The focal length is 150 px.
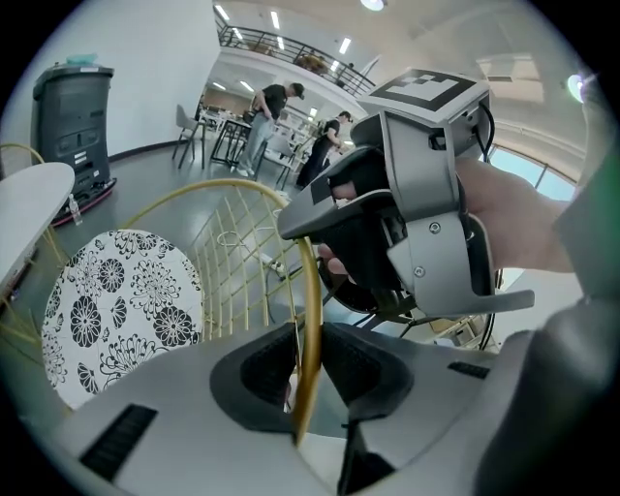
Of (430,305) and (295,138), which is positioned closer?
(430,305)

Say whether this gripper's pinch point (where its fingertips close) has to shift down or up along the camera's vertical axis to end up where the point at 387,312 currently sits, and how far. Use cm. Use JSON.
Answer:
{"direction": "down", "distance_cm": 29.1}

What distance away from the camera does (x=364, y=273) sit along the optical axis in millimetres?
123

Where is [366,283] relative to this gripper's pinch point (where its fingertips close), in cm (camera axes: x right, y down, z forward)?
(4.4, -2.3, 1.5)

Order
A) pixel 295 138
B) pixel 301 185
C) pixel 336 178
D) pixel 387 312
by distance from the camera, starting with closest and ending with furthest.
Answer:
pixel 336 178, pixel 387 312, pixel 301 185, pixel 295 138

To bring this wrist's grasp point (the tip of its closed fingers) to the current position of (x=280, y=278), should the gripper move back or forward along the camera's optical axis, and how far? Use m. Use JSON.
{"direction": "forward", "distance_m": 0.938}

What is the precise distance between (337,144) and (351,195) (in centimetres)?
296.6

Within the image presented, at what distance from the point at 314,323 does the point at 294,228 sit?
3.16 inches

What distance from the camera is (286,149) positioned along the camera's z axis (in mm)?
2214

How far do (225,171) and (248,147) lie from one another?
1.805ft

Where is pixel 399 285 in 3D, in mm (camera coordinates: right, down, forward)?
(79, 31, 114)

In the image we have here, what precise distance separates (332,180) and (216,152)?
3.380 m

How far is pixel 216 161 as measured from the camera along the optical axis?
2114 mm

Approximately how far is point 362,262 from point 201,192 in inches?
72.22

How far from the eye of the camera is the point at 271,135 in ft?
6.448

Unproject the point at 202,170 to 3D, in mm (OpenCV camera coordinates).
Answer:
(-1500, -1120, 1662)

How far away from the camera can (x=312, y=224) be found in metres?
0.118

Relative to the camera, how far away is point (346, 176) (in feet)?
0.345

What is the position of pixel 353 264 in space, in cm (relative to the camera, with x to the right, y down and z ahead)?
(3.9, 1.3, 12.5)

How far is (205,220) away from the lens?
109.7 centimetres

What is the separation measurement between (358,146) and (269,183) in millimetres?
2640

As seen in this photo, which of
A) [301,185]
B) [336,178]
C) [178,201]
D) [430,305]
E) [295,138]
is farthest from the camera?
[295,138]

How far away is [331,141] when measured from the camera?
2309mm

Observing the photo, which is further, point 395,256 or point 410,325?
point 410,325

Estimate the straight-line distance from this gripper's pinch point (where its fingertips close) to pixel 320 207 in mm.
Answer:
86

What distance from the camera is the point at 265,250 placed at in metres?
1.198

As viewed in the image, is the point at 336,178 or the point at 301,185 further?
the point at 301,185
